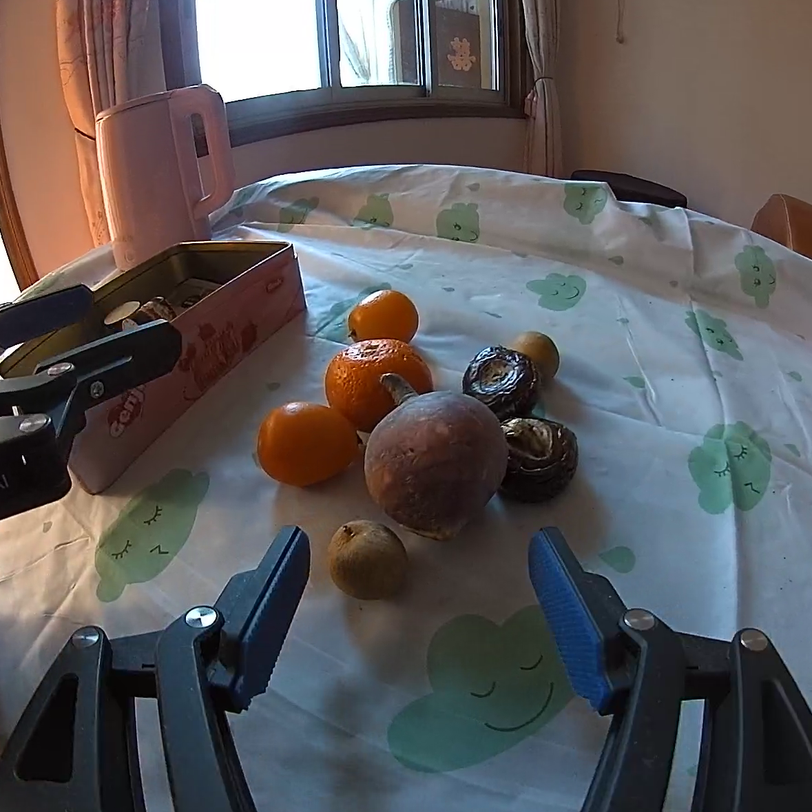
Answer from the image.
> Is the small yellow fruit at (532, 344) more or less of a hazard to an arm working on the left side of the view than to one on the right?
Less
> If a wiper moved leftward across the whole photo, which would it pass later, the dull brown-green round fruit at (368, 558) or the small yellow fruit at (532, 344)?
The dull brown-green round fruit
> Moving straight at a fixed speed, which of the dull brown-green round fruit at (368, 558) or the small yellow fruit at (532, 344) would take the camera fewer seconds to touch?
The dull brown-green round fruit
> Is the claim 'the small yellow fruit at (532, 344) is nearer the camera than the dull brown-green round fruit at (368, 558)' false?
Yes
